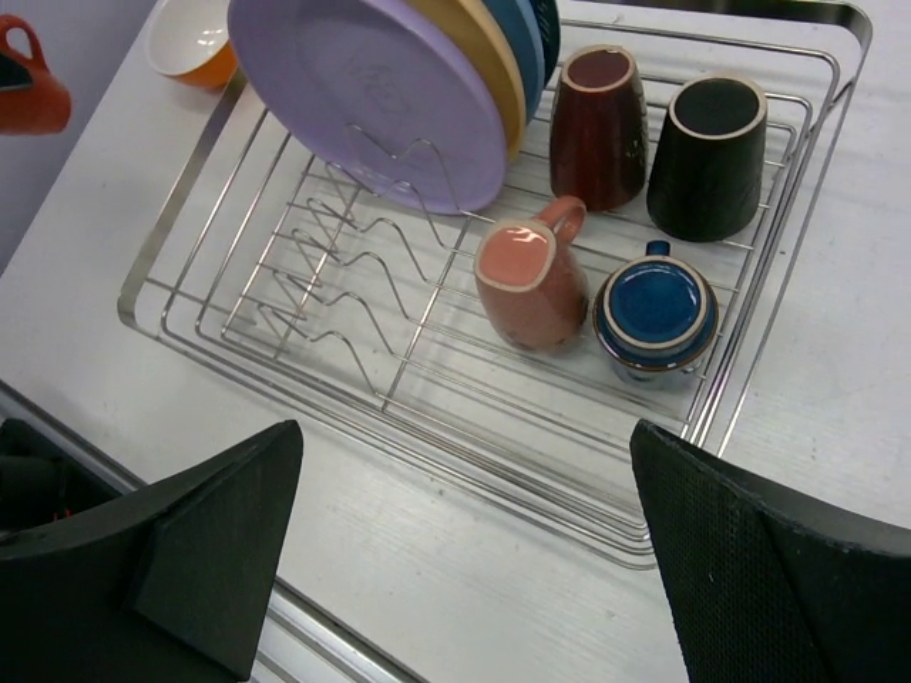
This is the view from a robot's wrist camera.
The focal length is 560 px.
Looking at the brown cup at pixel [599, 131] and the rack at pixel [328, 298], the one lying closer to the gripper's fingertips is the brown cup.
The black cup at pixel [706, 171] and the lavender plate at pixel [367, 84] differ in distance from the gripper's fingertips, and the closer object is the black cup.
